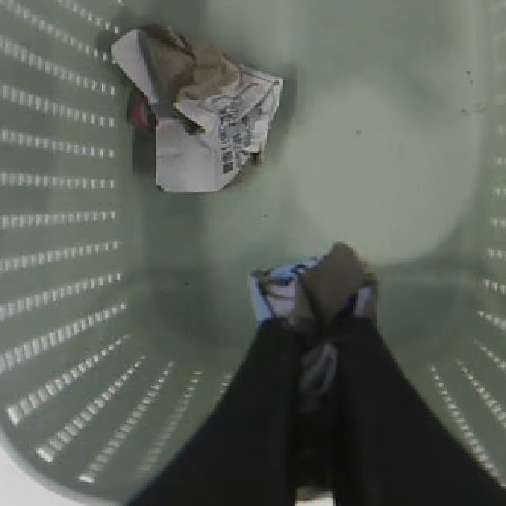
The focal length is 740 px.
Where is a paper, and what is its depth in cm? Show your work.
Pixel: (214, 103)
Edges: (190, 44), (235, 178)
Size in the image = √((235 − 190)² + (178 − 44)²) = 141 px
True size ≈ 4.8 cm
Depth = focal length × true size ÷ size in the image = 740 × 4.8 ÷ 141 = 25.2 cm
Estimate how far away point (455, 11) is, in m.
0.266
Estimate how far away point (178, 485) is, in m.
0.073
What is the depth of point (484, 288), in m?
0.254
